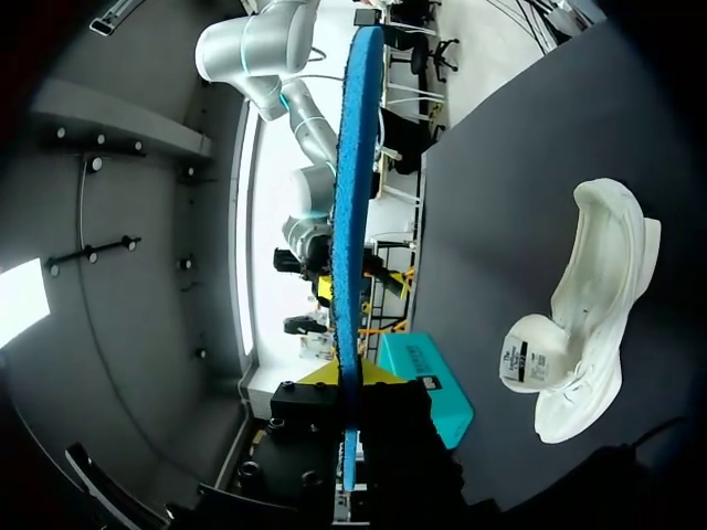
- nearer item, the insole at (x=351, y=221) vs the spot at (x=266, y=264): The insole at (x=351, y=221)
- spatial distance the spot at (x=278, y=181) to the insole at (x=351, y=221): 3.40 meters
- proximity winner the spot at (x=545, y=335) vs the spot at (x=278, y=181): The spot at (x=545, y=335)
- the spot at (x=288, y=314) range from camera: 3.50 meters
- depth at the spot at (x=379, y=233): 3.16 meters
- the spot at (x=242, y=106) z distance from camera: 2.50 meters
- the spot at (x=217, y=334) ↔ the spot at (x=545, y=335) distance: 3.93 meters
